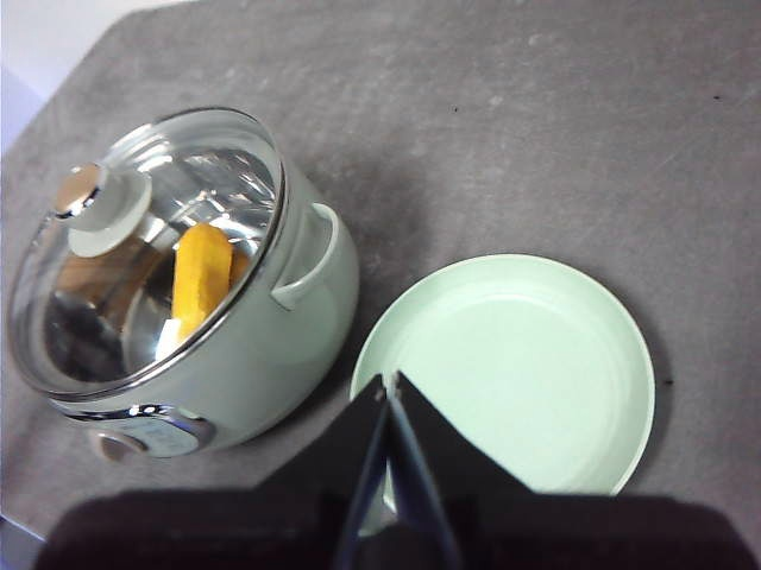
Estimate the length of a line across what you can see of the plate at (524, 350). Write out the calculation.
Physical size: about 19.2 cm
Edges: (398, 299), (650, 428)
Size in the image = sqrt((650 - 398)^2 + (428 - 299)^2) = 283 px
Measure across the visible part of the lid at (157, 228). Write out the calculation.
Physical size: about 24.1 cm
Edges: (66, 400), (221, 108)
Size in the image = sqrt((221 - 66)^2 + (400 - 108)^2) = 331 px
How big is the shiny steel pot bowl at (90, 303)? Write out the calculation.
Physical size: about 21.9 cm
Edges: (51, 400), (310, 184)
Size in the image = sqrt((310 - 51)^2 + (400 - 184)^2) = 337 px
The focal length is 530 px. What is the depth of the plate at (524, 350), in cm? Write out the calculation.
Distance = focal length * physical size / size in the image = 530 * 19.2 / 283 = 36.0 cm
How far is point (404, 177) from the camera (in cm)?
51.9
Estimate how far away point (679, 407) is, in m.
0.328
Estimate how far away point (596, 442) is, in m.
0.332
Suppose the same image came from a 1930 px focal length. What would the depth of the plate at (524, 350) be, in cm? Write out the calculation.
Distance = focal length * physical size / size in the image = 1930 * 19.2 / 283 = 130.9 cm
